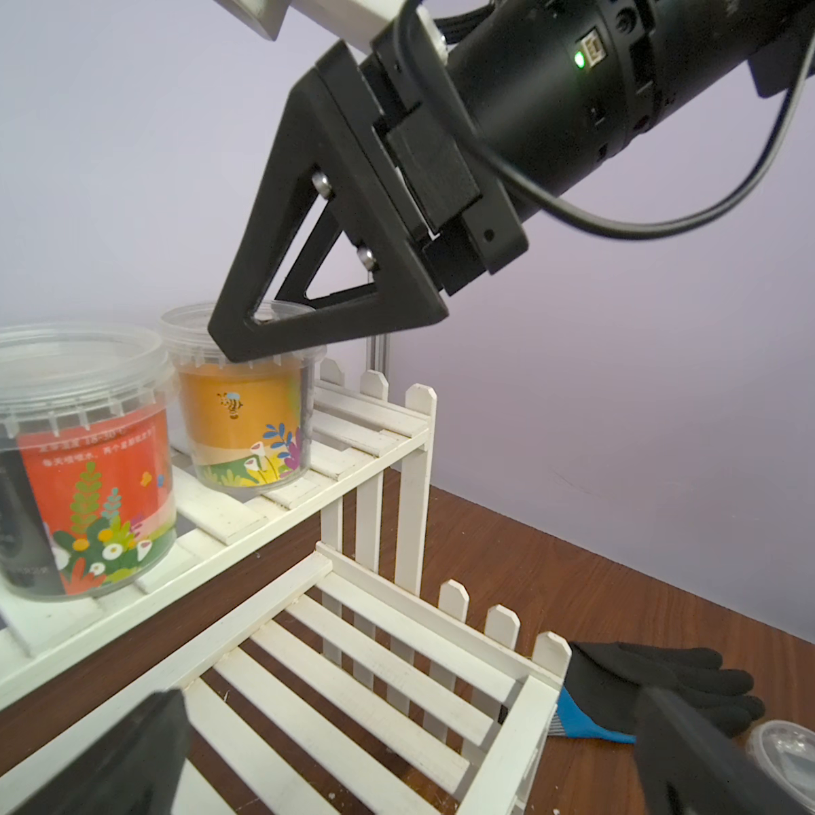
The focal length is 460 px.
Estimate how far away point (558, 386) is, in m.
0.642
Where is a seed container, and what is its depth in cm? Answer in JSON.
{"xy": [247, 422], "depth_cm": 17.9}
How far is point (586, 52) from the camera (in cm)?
12.8
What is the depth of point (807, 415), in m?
0.496
